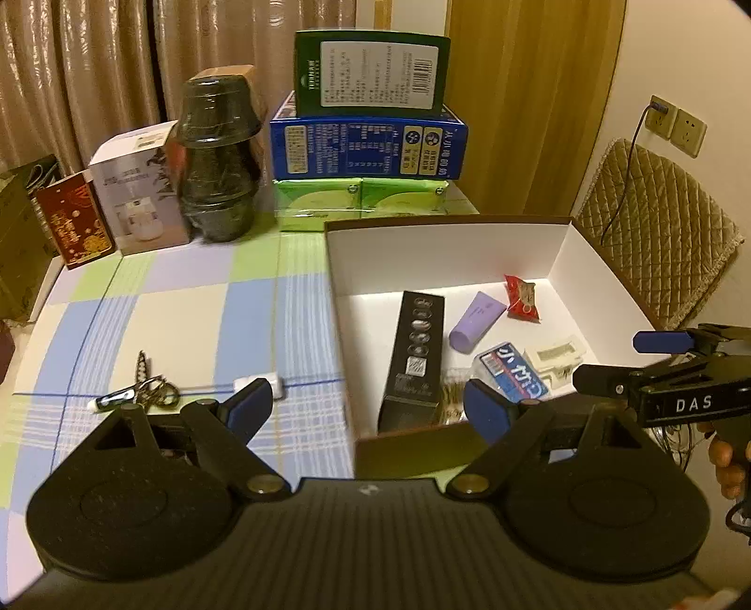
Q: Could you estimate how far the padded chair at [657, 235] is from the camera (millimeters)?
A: approximately 567 mm
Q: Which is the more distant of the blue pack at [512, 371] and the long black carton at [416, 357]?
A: the blue pack
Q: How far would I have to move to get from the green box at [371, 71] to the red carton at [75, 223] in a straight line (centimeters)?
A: approximately 50.8 cm
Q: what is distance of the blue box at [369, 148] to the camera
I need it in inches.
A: approximately 18.0 in
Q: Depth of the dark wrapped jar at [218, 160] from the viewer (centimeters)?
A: approximately 42.8 cm
